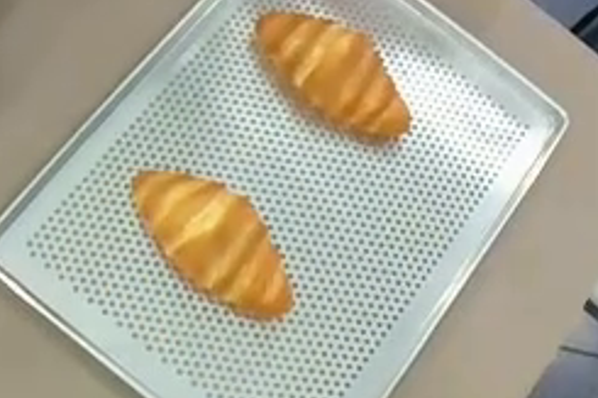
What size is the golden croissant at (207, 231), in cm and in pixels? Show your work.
Physical size ≈ 14.3 cm
Edge pixels: (148, 171), (287, 311)
Size in the image = √((287 − 148)² + (311 − 171)²) = 197 px
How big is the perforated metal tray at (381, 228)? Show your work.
Physical size ≈ 30.7 cm
Edge pixels: (131, 77), (438, 318)
Size in the image = √((438 − 131)² + (318 − 77)²) = 390 px
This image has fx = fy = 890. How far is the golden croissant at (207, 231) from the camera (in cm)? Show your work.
Distance from the camera = focal length × physical size / size in the image = 890 × 14.3 / 197 = 64.6 cm
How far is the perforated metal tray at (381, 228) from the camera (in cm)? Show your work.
Distance from the camera = focal length × physical size / size in the image = 890 × 30.7 / 390 = 70.1 cm
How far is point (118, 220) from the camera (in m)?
0.663
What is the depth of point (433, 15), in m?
0.737
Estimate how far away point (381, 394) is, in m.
0.642
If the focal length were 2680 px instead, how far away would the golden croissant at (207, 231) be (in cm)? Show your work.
Distance from the camera = focal length × physical size / size in the image = 2680 × 14.3 / 197 = 194.5 cm
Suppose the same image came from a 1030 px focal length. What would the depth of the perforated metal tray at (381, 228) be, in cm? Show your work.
Distance from the camera = focal length × physical size / size in the image = 1030 × 30.7 / 390 = 81.1 cm
